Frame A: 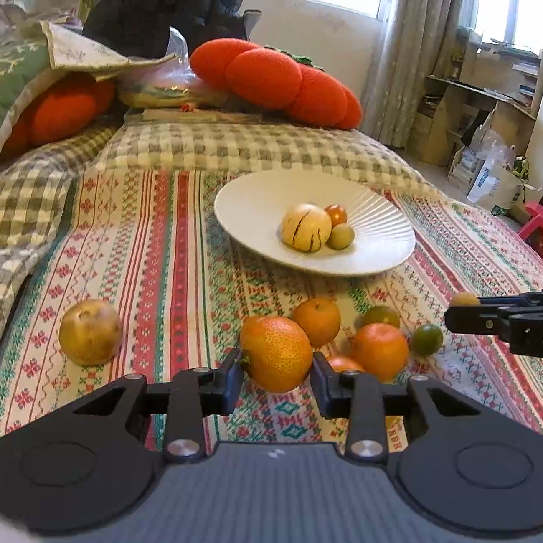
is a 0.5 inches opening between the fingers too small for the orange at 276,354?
Yes
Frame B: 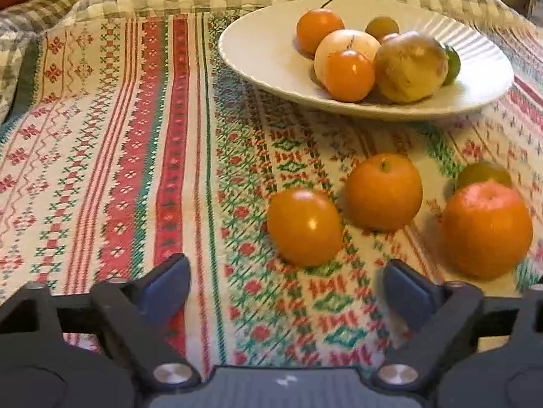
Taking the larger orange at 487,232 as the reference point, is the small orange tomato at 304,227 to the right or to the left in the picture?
left
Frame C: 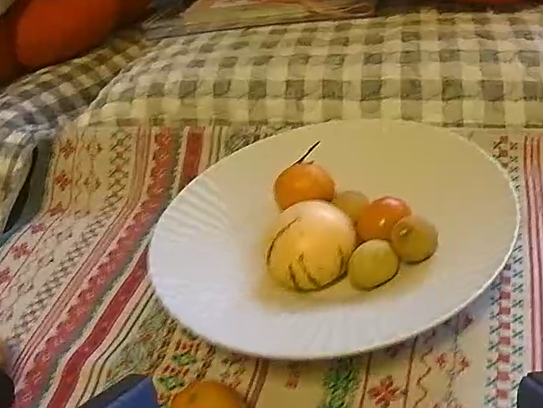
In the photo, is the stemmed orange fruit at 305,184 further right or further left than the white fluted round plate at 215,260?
right
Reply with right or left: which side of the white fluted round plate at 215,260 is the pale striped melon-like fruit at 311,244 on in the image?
right
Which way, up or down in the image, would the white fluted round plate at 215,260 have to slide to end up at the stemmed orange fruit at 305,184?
up
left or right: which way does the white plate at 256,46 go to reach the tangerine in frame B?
right
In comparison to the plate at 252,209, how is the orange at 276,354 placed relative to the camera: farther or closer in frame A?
closer
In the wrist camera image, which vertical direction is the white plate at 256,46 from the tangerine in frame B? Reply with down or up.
up
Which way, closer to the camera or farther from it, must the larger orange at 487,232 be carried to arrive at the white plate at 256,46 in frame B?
farther
